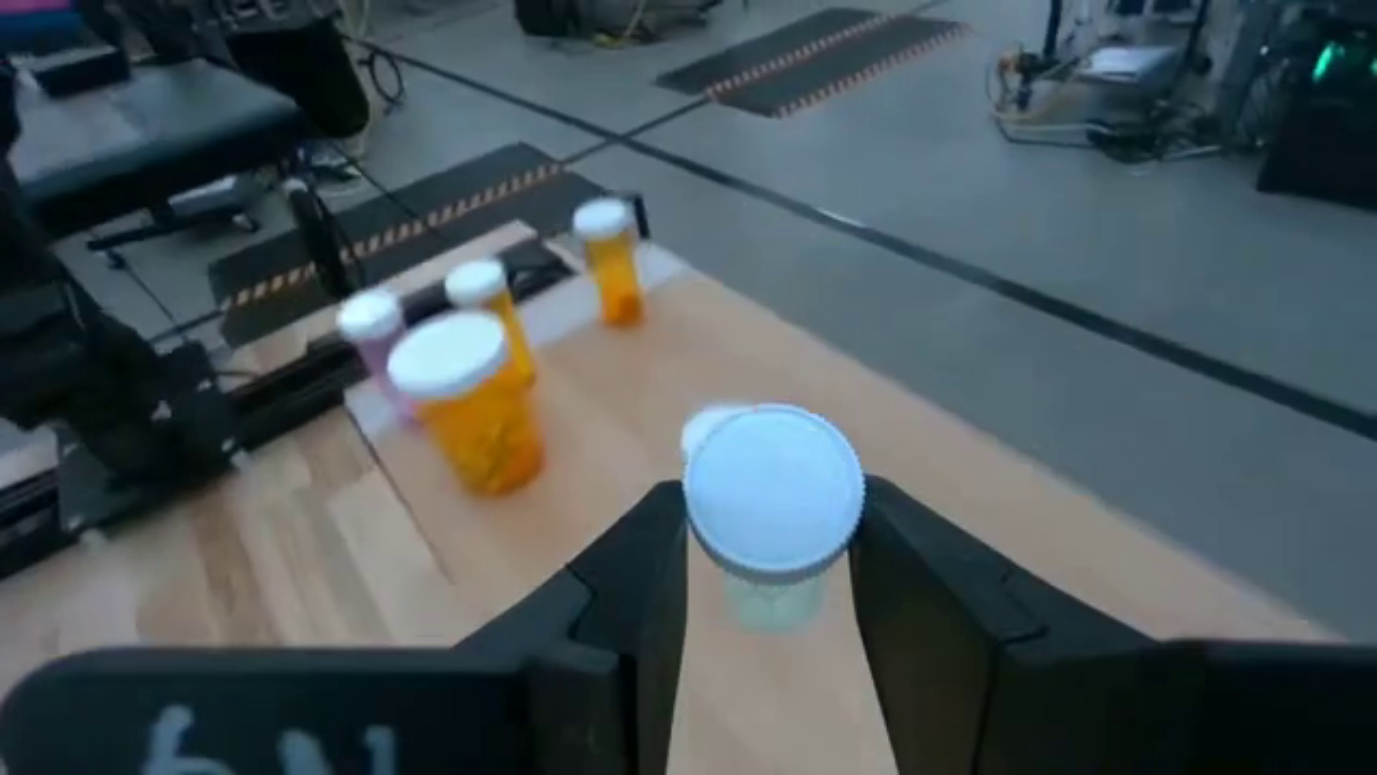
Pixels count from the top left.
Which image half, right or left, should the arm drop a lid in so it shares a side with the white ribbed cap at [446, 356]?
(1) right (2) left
2
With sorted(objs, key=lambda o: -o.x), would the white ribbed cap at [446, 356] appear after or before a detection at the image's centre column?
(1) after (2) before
1
